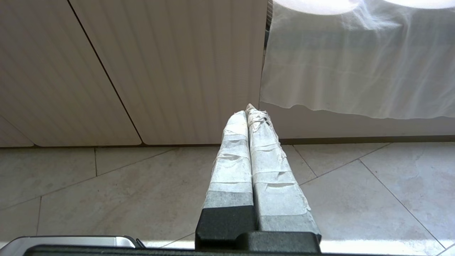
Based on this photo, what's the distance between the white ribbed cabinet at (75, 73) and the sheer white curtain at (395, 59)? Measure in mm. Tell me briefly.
Straight line: 841mm.
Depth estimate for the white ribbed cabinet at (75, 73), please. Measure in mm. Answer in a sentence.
It's about 607mm away.
